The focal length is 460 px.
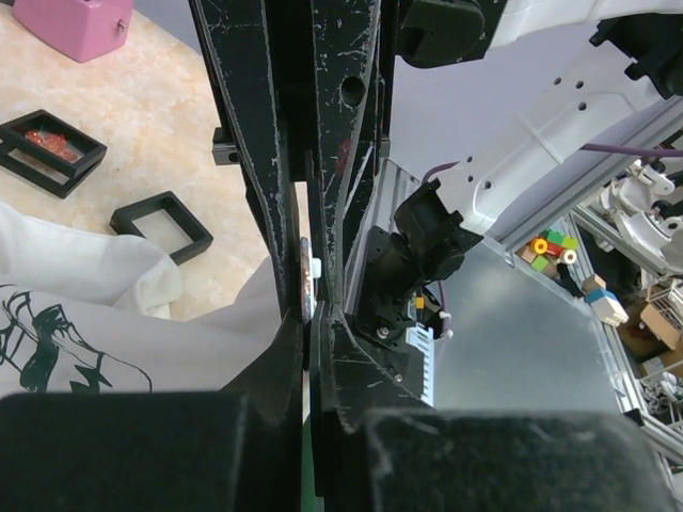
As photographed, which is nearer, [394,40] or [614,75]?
[394,40]

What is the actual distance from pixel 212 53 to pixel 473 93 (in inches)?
26.65

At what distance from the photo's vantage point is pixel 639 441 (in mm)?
34

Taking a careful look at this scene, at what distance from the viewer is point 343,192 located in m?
0.155

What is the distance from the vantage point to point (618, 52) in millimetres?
390

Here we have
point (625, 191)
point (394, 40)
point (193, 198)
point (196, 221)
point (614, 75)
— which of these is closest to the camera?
point (394, 40)

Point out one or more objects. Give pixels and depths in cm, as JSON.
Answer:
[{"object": "framed box", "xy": [50, 149], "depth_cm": 40.4}]

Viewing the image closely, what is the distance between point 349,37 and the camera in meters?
0.141

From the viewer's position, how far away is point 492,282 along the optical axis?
2.575 ft

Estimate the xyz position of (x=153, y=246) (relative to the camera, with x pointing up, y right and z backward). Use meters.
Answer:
(0.008, -0.166, -0.395)

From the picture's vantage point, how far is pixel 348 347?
10.9 cm

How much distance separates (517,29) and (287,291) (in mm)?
231

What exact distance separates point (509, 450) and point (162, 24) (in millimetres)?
802

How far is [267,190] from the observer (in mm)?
151

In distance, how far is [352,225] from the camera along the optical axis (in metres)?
0.192

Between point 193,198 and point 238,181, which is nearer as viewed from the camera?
point 193,198

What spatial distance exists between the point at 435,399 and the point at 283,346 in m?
0.462

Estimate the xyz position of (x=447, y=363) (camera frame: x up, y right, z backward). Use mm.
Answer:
(-134, 132, -584)
